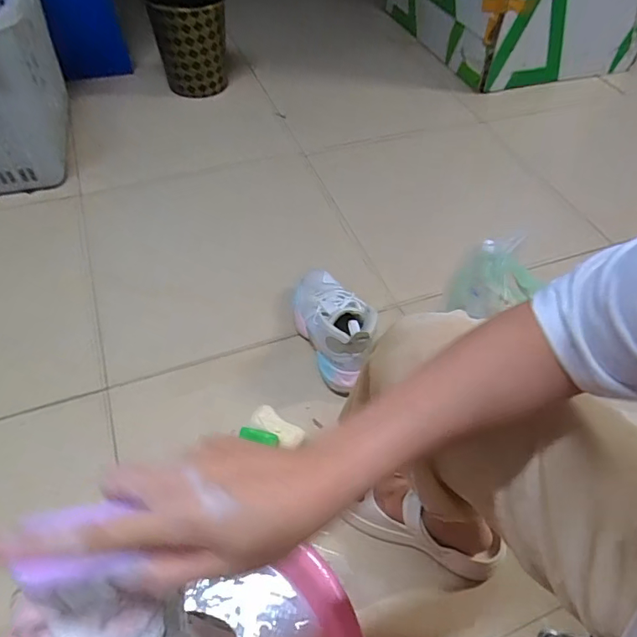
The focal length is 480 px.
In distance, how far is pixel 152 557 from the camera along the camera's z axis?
9.87 inches

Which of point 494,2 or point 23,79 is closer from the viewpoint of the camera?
point 23,79

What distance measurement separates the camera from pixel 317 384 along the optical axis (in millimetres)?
923

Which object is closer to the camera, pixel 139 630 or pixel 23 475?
pixel 139 630

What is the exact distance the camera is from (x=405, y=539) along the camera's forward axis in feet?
2.399

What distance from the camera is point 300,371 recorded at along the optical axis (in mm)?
948

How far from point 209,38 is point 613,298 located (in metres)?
1.638

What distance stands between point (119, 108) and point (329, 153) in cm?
73.6

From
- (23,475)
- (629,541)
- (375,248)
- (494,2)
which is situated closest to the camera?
(629,541)

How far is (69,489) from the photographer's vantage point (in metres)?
0.801

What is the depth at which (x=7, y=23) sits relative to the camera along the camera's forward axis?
1.090 metres

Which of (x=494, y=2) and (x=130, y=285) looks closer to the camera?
(x=130, y=285)

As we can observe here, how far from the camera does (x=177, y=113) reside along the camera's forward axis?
1675 mm

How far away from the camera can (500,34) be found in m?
1.524

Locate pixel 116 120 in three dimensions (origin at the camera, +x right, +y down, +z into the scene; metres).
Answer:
(-0.664, -0.654, 1.645)

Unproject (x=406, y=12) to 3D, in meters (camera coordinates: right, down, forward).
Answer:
(0.398, -1.381, 2.205)

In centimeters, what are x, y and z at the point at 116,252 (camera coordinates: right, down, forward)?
(-46.3, -15.0, 114.0)

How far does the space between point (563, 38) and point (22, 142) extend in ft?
5.669

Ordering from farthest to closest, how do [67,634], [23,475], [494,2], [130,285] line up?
[494,2]
[130,285]
[23,475]
[67,634]

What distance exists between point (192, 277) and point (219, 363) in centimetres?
25.1

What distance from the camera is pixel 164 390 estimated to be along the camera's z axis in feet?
2.996

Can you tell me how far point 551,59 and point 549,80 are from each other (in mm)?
86

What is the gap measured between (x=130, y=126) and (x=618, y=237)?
7.576 feet
